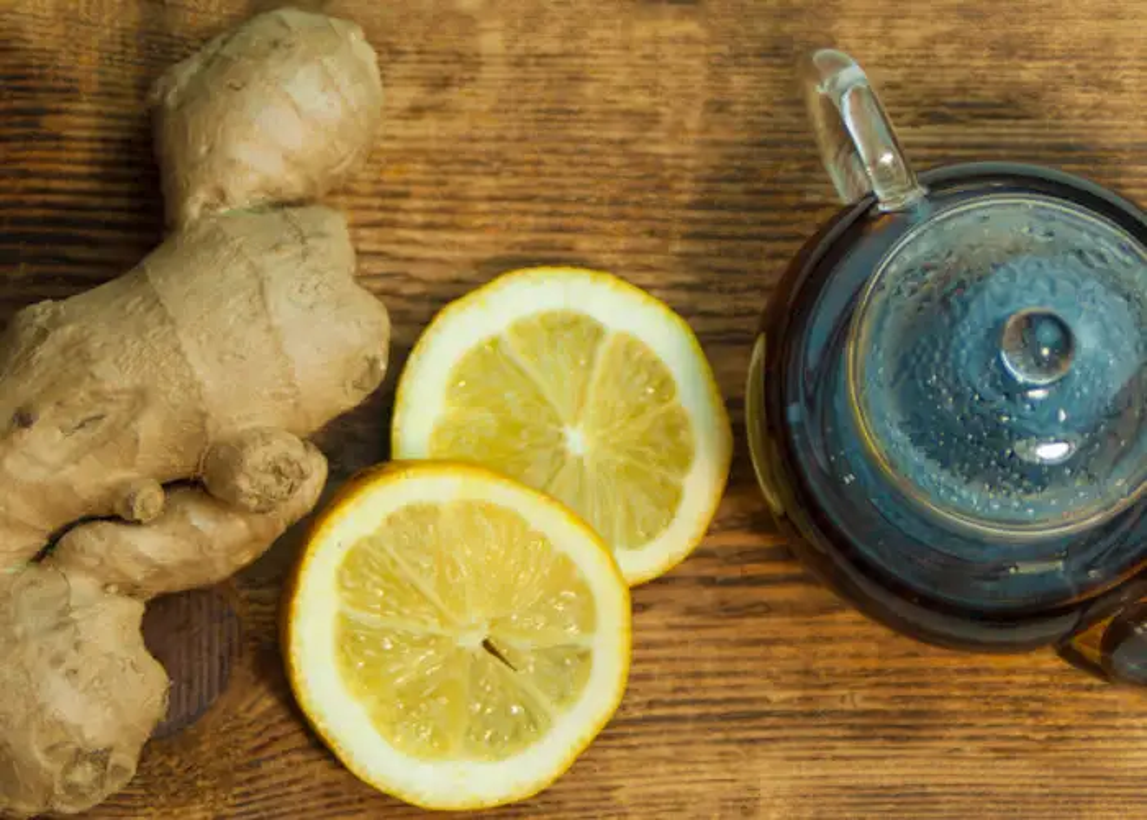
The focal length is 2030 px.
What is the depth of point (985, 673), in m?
0.42
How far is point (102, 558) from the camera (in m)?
0.38
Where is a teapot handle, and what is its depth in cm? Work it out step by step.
Location: (857, 135)
Edges: (815, 53), (895, 210)
Span in pixels = √((895 − 815)² + (210 − 53)²) = 176 px
Actual span ≈ 3.2 cm
Distance from the camera = focal length × actual span ÷ span in pixels = 2030 × 3.2 ÷ 176 = 36.9 cm
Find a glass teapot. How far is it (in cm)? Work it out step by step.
Location: (962, 396)
Edges: (844, 56), (1031, 646)
Span in pixels = √((1031 − 844)² + (646 − 56)²) = 619 px
Actual span ≈ 10.8 cm
Distance from the camera = focal length × actual span ÷ span in pixels = 2030 × 10.8 ÷ 619 = 35.4 cm
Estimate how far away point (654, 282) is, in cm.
42.0
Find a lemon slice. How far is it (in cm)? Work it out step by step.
Location: (454, 633)
Edges: (330, 509), (575, 755)
Span in pixels = √((575 − 330)² + (755 − 509)²) = 347 px
Actual span ≈ 6.8 cm
Distance from the camera = focal length × actual span ÷ span in pixels = 2030 × 6.8 ÷ 347 = 39.8 cm
